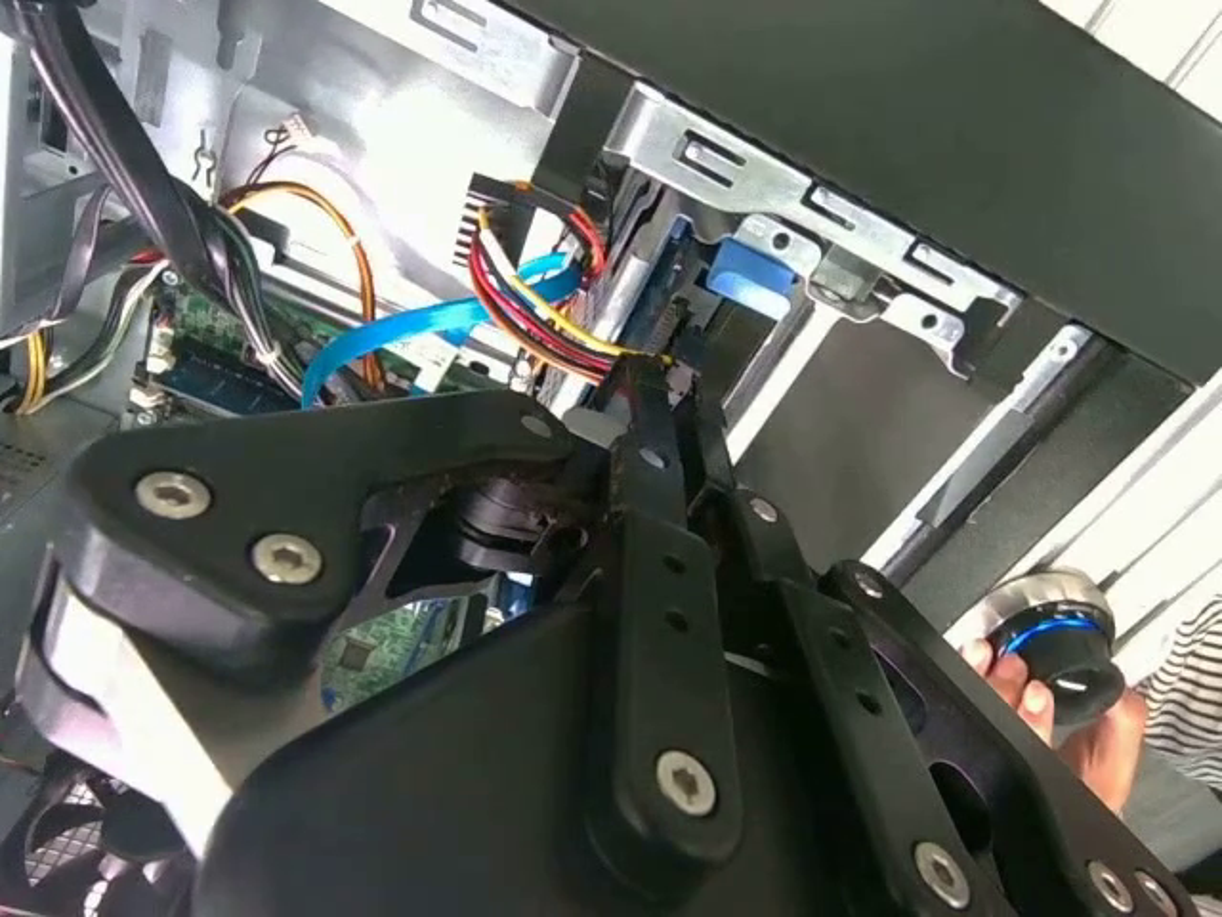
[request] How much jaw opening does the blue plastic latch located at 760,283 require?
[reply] Edge to edge, the blue plastic latch located at 760,283 spans 11 millimeters.
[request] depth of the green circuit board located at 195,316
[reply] Looking through the camera, the green circuit board located at 195,316 is about 307 millimeters away.
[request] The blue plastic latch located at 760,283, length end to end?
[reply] The estimated length of the blue plastic latch located at 760,283 is 16 millimeters.
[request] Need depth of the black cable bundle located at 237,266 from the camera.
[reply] The camera depth at the black cable bundle located at 237,266 is 226 millimeters.
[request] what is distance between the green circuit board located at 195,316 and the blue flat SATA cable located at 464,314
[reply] Straight-line distance, the green circuit board located at 195,316 to the blue flat SATA cable located at 464,314: 165 millimeters.
